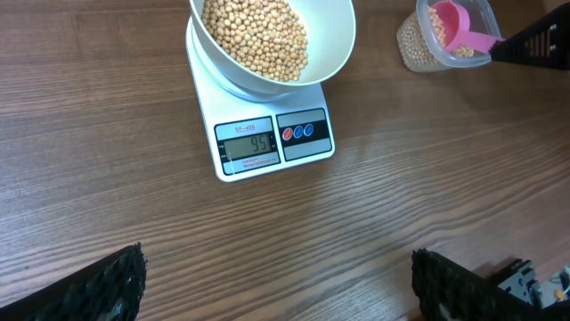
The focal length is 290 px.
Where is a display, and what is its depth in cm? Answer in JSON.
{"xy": [252, 145], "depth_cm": 31.8}
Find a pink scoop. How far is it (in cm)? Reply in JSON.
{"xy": [460, 16], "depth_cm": 39.8}
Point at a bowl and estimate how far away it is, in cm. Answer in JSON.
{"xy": [327, 18], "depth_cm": 32.1}
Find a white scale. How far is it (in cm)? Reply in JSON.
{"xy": [268, 130], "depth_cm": 32.7}
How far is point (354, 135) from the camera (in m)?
0.399
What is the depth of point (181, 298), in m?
0.281
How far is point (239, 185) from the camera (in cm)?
32.3
